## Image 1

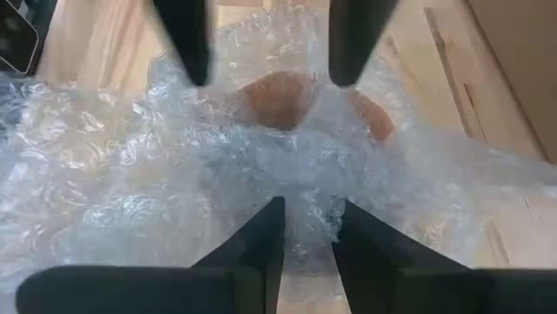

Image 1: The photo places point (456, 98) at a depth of 11 in.
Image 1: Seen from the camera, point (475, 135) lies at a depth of 10 in.
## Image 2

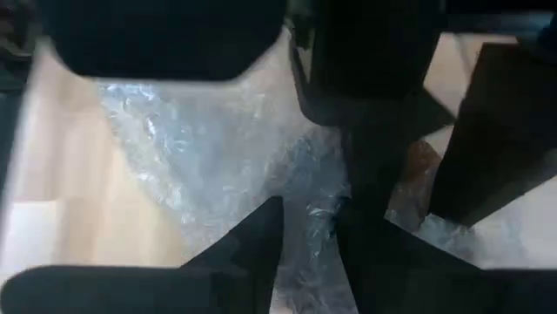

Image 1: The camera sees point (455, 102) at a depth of 10 in.
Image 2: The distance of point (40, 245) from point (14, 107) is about 4 in.
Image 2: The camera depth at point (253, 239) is 3 in.
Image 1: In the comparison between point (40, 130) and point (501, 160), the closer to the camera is point (40, 130).
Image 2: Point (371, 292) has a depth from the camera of 3 in.
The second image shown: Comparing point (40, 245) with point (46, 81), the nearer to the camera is point (40, 245).
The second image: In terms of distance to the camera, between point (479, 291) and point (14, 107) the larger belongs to point (14, 107).
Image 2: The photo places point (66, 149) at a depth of 8 in.
